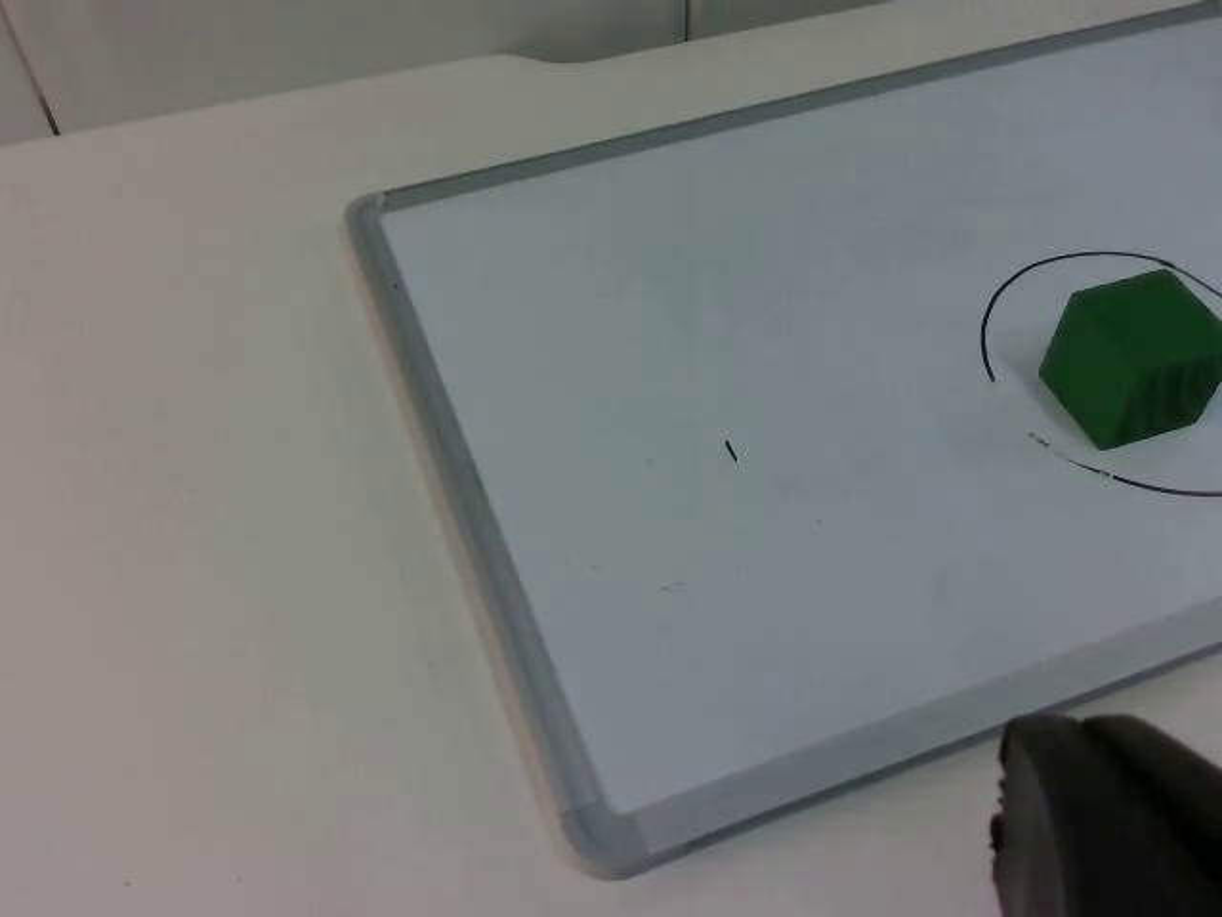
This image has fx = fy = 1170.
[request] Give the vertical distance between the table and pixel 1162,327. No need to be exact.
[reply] 2 inches
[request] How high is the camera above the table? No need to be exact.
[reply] 15 inches
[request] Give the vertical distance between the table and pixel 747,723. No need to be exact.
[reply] 0 inches
